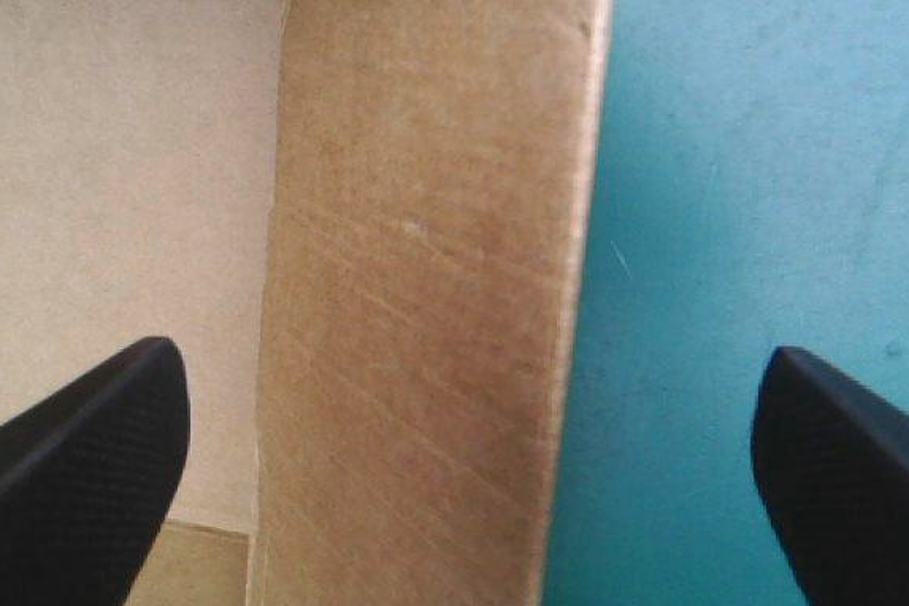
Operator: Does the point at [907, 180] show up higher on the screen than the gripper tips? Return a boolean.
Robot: true
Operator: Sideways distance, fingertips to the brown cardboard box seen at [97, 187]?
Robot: left by 0.12m
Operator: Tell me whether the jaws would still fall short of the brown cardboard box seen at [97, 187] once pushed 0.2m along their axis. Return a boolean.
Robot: false
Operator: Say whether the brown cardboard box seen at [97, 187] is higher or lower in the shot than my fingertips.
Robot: higher
